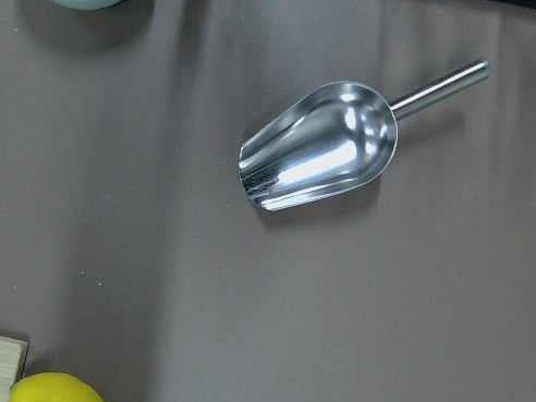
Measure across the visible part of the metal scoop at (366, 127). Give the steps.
Physical size ≈ 8.7 cm
Endpoints: (336, 82), (389, 162)
Apparent size = √((389 - 336)² + (162 - 82)²) = 96 px
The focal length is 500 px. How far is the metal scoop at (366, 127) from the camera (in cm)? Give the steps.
Distance from the camera = focal length · physical size / apparent size = 500 · 8.7 / 96 = 45.3 cm
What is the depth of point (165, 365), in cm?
47.8
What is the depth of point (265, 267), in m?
0.487
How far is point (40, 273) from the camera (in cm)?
48.0
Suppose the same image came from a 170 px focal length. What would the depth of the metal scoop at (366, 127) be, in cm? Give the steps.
Distance from the camera = focal length · physical size / apparent size = 170 · 8.7 / 96 = 15.4 cm
